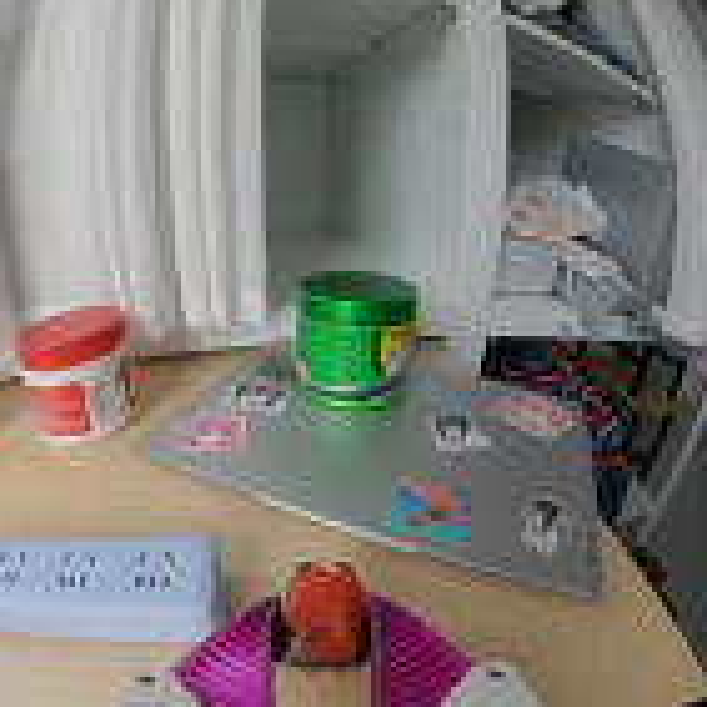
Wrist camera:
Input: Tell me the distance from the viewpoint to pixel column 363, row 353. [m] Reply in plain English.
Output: From the viewpoint of this photo, pixel column 363, row 353 is 0.48 metres away.
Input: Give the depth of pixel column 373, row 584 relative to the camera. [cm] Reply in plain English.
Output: The camera is separated from pixel column 373, row 584 by 30 centimetres.
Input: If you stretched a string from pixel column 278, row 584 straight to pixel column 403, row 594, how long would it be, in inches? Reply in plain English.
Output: Between pixel column 278, row 584 and pixel column 403, row 594, the distance is 4 inches.
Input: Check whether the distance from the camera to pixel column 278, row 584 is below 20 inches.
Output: yes
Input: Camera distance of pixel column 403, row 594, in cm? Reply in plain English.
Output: From where the picture was taken, pixel column 403, row 594 is about 29 centimetres away.
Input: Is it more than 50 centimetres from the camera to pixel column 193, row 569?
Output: no
